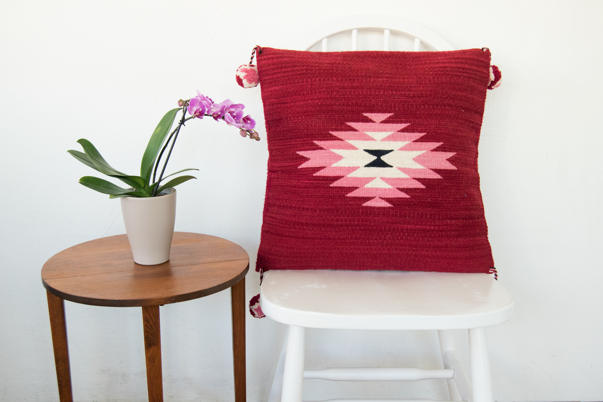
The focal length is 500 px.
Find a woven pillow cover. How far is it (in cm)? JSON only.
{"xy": [374, 161], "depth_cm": 94.5}
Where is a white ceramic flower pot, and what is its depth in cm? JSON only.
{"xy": [150, 226], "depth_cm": 88.0}
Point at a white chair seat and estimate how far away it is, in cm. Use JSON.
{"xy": [383, 300], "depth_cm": 83.6}
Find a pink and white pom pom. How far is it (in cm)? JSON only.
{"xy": [249, 72], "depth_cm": 100.9}
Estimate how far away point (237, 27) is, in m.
1.12
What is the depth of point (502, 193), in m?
1.21
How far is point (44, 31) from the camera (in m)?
1.10
